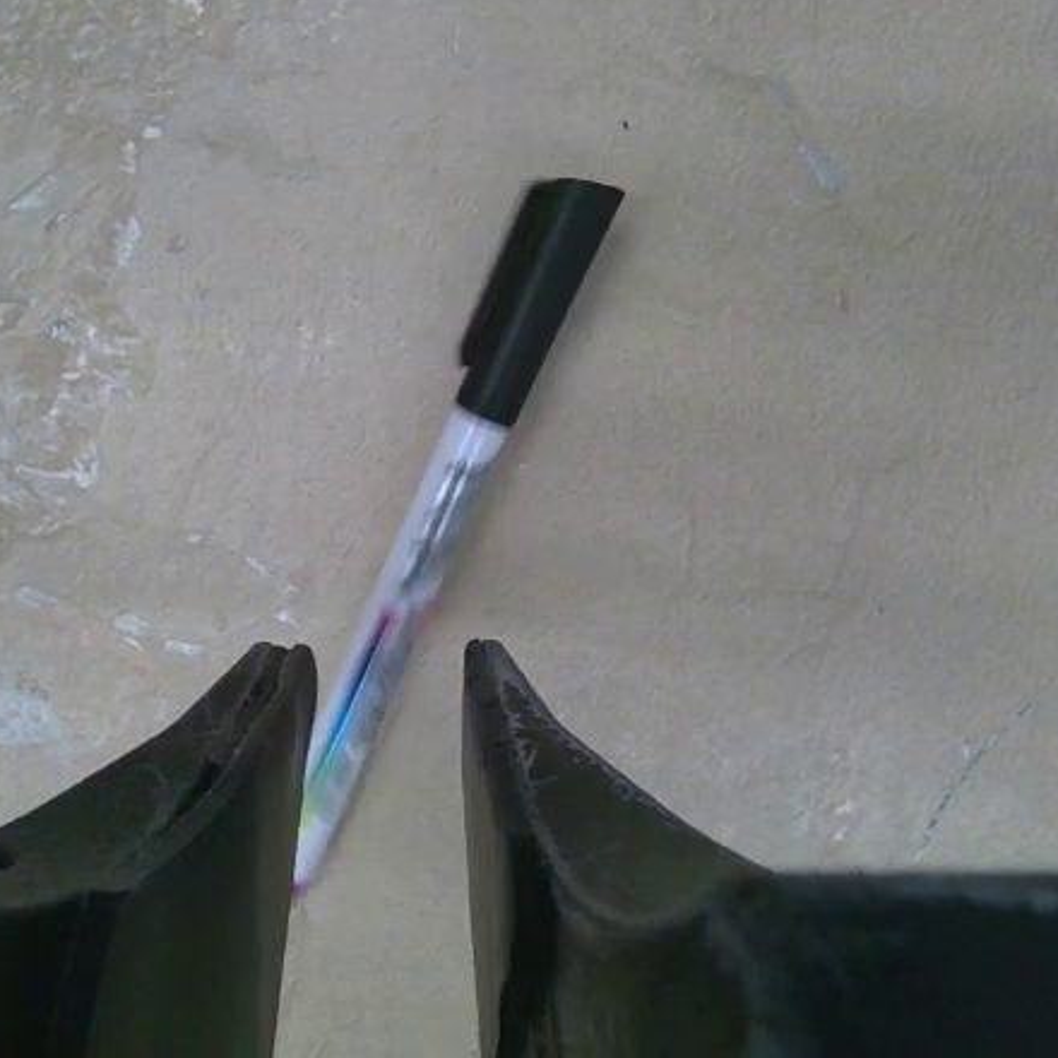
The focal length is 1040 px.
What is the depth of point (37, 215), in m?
0.185
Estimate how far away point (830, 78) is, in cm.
17.2
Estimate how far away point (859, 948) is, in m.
0.033
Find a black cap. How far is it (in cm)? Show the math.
Position in the image: (568, 205)
Edges: (471, 413), (581, 180)
Size in the image = sqrt((581 - 471)^2 + (413 - 180)^2) = 258 px
Physical size: about 4.3 cm
Depth = focal length * physical size / size in the image = 1040 * 4.3 / 258 = 17.3 cm
